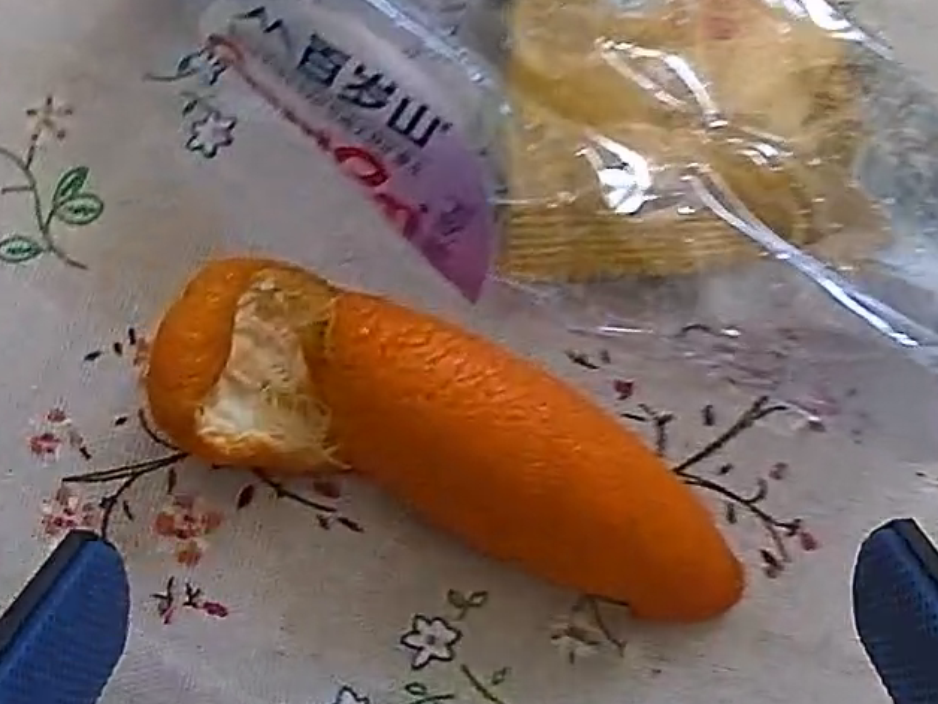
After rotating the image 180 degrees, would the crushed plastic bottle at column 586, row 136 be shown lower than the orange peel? yes
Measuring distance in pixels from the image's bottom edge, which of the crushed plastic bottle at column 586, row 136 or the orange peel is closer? the orange peel
